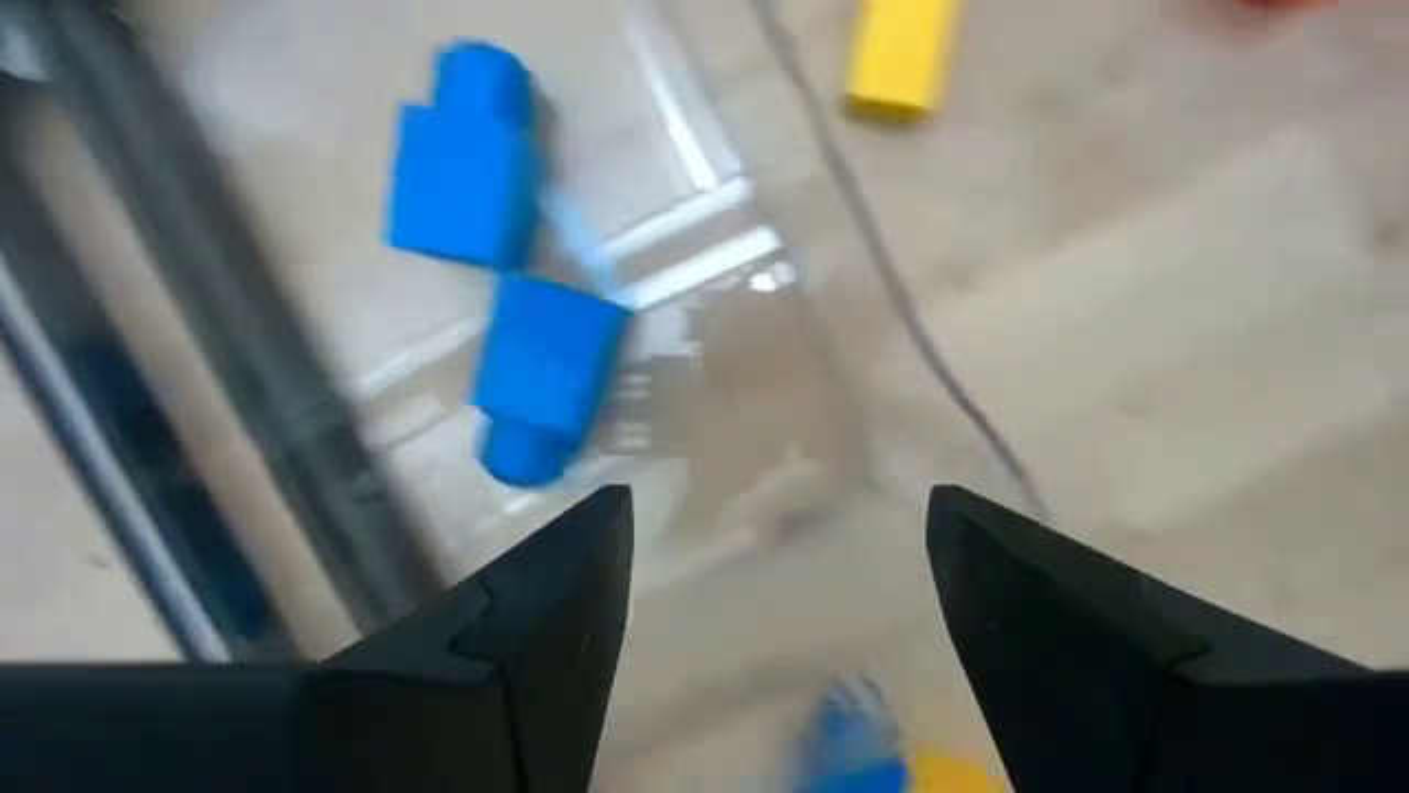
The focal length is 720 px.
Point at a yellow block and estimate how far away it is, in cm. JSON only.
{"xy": [897, 80], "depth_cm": 20.3}
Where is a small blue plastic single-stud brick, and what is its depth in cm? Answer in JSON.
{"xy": [555, 333], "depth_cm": 19.2}
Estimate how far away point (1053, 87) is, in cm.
21.5
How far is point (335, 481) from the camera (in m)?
0.217
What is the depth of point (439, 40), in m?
0.218
